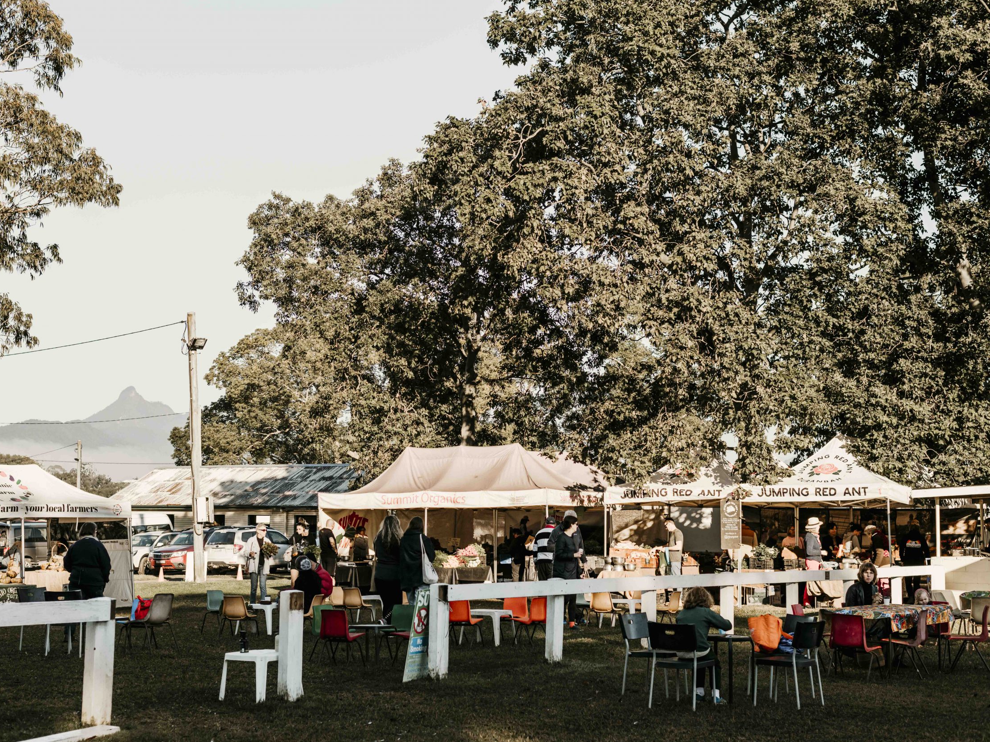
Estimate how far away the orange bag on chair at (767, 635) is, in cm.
949.2
